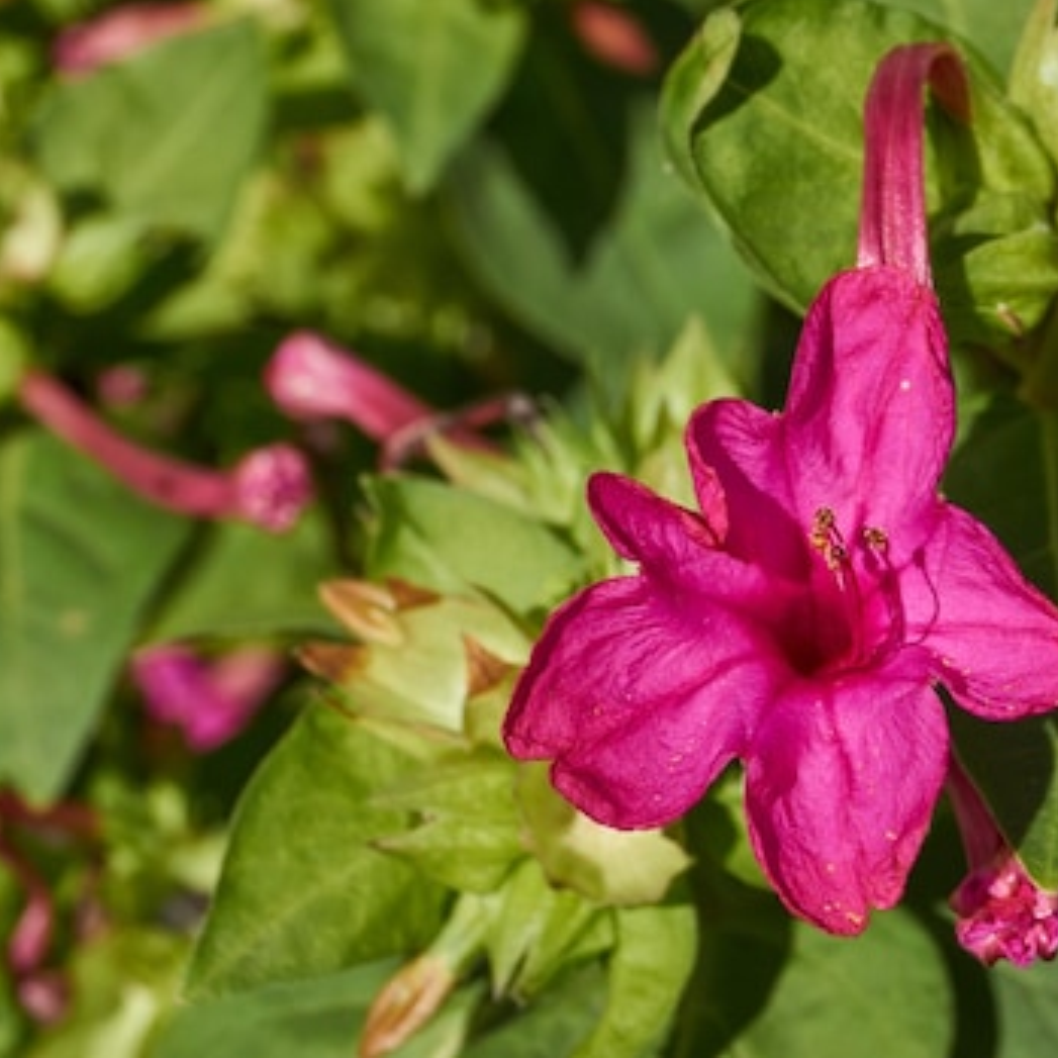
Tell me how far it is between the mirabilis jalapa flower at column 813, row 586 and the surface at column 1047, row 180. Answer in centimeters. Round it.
3

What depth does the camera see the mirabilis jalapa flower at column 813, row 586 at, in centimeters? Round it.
19

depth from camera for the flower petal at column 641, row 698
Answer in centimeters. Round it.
18

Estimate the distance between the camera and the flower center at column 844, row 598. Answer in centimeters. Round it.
19

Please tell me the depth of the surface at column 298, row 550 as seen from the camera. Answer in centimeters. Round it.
28

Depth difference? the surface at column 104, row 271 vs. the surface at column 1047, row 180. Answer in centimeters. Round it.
7

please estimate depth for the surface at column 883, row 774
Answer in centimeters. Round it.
18

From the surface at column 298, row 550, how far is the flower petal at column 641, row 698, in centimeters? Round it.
11

